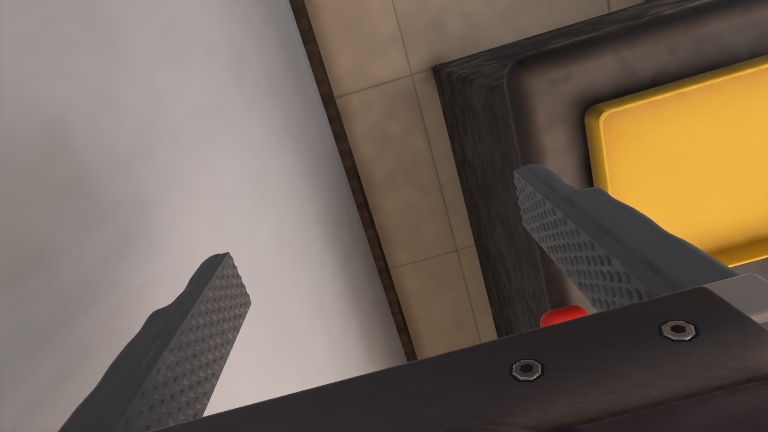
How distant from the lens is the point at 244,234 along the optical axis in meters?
0.345

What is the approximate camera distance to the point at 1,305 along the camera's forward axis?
0.138 meters

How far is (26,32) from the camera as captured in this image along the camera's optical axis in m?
0.180

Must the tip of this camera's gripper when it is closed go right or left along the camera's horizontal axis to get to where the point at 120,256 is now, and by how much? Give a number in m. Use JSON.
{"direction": "left", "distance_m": 0.106}

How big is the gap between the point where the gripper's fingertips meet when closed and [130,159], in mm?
128

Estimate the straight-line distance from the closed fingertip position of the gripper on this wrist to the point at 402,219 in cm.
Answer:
101.4

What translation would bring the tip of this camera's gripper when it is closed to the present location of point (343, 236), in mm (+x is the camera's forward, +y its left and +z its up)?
(599, 63, -25)

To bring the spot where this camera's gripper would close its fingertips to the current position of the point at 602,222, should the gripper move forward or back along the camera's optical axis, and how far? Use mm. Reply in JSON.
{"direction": "back", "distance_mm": 66}

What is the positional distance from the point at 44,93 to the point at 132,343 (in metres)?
0.110

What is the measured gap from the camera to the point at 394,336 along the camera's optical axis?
110.8cm

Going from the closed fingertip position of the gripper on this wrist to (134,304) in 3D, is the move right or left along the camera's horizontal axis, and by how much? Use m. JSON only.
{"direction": "left", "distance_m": 0.100}

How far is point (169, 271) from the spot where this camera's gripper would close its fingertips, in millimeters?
112

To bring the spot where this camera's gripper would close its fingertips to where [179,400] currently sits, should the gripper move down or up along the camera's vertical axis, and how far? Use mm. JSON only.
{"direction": "down", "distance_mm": 39}

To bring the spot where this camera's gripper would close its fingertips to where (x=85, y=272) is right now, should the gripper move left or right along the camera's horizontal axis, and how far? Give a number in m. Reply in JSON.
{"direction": "left", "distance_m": 0.106}

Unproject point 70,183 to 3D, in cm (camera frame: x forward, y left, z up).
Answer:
(18.1, 11.8, 1.2)

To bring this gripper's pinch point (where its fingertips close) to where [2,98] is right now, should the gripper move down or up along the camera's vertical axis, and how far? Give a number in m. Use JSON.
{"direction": "up", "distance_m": 0.048}

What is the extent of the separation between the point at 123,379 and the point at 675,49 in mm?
417

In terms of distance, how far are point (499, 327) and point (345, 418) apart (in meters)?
1.124

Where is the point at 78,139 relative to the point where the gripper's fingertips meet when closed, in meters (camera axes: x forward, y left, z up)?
(0.007, 0.119, 0.039)

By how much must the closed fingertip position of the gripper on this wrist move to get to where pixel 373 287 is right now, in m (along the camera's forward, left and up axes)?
(0.796, 0.019, -0.137)
